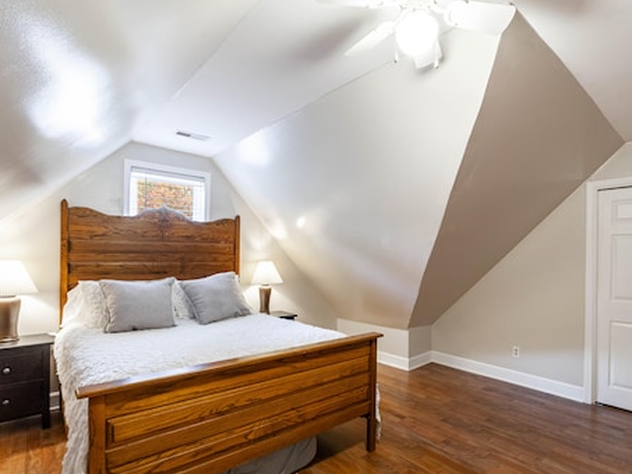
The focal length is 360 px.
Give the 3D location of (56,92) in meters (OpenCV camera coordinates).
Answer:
(-0.84, -0.47, 1.31)

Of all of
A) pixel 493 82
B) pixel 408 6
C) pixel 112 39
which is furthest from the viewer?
pixel 493 82

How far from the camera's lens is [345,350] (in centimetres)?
227

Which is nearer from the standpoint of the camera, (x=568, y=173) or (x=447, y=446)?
(x=447, y=446)

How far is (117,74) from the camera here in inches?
59.1

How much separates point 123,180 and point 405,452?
3328 millimetres

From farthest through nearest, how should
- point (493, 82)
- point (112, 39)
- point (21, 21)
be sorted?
point (493, 82), point (112, 39), point (21, 21)

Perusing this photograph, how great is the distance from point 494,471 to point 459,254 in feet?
5.69

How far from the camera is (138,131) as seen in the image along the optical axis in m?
3.35

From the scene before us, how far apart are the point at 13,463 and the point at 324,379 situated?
196 centimetres

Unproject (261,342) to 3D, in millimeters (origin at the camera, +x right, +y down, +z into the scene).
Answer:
(-336, 690, 2346)

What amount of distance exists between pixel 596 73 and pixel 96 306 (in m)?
3.78

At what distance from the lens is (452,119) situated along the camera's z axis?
2.08 m

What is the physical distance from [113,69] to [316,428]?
6.56 ft

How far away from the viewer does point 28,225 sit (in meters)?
3.14

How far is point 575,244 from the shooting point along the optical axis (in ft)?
10.1

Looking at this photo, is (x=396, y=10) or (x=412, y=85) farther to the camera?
(x=412, y=85)

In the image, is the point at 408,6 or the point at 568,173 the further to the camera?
the point at 568,173

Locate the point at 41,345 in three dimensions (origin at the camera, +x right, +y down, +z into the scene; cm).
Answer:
(-191, 78, 272)

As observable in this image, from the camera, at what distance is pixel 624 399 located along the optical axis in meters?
2.75

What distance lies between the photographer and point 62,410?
2.87 m

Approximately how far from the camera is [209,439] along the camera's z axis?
5.64 feet

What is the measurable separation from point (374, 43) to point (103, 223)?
9.60 feet
